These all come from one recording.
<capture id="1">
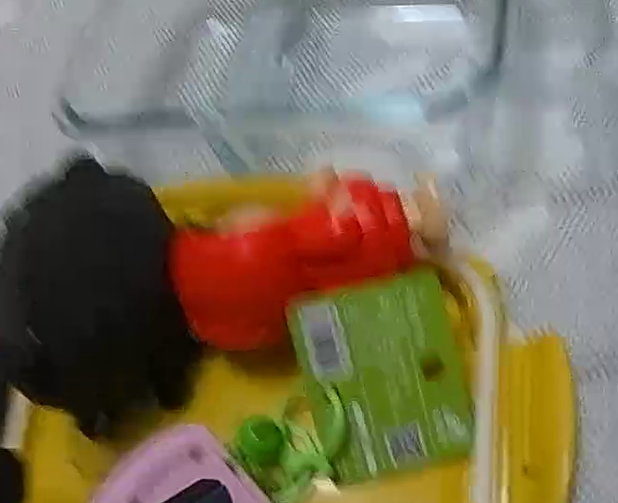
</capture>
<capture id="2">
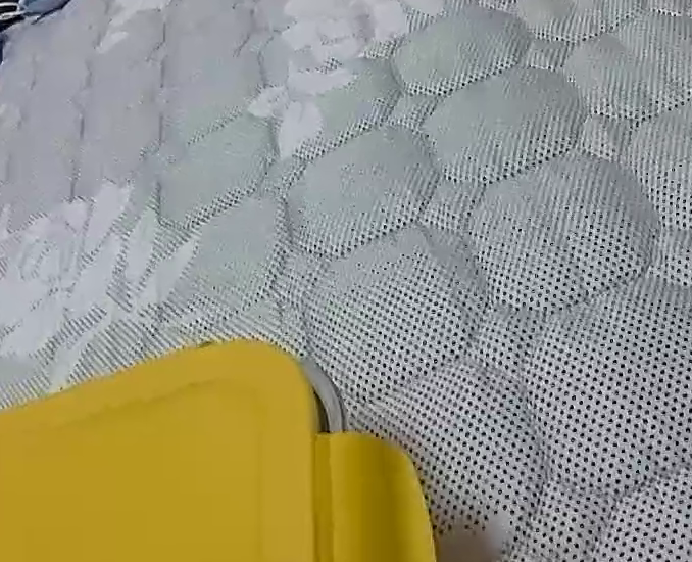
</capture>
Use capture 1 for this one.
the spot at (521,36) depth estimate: 12.1 inches
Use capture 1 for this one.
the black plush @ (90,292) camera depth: 8.1 inches
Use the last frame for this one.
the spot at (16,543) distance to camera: 7.3 inches
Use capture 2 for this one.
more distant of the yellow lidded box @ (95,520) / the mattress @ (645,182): the mattress
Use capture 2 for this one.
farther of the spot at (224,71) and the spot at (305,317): the spot at (224,71)
